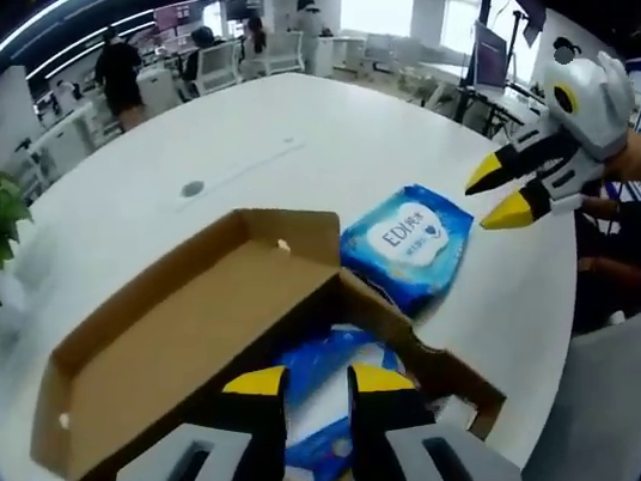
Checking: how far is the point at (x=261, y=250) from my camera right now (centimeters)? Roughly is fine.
~25 cm
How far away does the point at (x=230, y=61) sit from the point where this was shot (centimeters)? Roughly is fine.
~200 cm
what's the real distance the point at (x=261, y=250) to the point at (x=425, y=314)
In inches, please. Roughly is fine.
~7 in
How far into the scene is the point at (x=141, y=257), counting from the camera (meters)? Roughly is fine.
~0.28 m
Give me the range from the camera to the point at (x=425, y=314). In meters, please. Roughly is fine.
~0.24 m
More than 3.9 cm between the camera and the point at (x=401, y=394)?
yes
